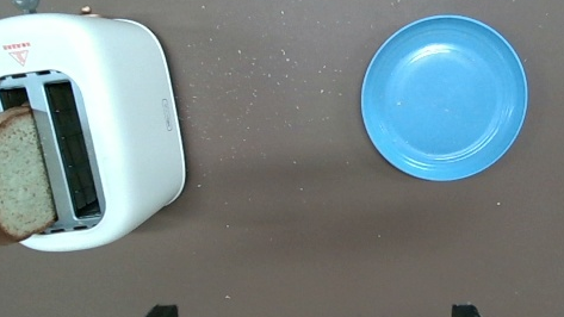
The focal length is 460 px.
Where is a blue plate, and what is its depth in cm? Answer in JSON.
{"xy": [444, 95], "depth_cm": 56.6}
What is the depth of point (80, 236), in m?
0.43
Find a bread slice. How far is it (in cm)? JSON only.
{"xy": [6, 199], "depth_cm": 37.2}
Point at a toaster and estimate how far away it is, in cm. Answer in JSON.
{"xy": [92, 75], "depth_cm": 40.8}
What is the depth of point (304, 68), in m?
0.57
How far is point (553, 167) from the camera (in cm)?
59.0
